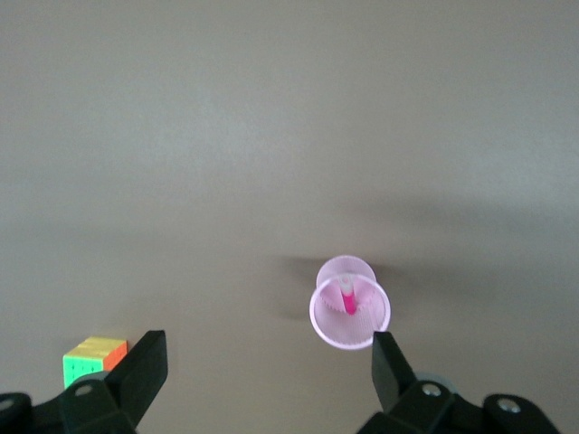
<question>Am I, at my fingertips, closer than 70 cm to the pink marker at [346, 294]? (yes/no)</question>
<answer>yes</answer>
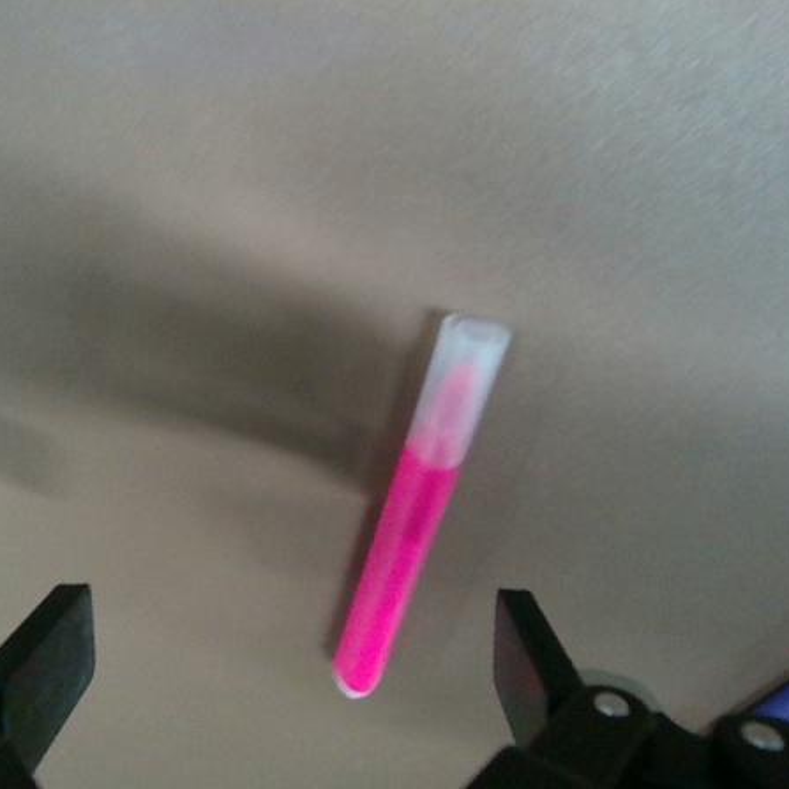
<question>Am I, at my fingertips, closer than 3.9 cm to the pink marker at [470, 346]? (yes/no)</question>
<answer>no</answer>
